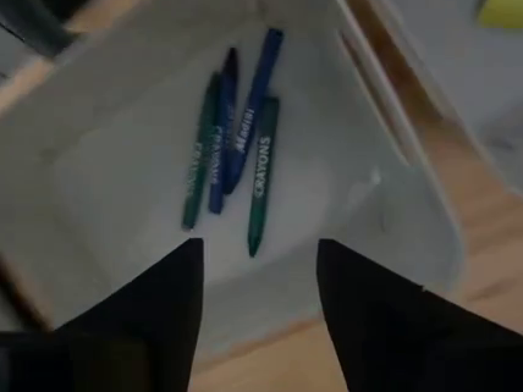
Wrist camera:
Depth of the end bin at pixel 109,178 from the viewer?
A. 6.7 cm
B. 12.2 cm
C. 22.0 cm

C

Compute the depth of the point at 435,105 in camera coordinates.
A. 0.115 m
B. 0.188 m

B

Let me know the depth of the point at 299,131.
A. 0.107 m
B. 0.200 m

B

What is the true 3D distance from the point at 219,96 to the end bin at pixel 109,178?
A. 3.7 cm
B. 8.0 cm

B

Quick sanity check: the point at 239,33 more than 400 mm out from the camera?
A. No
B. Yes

A

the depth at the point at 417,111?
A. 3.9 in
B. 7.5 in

B

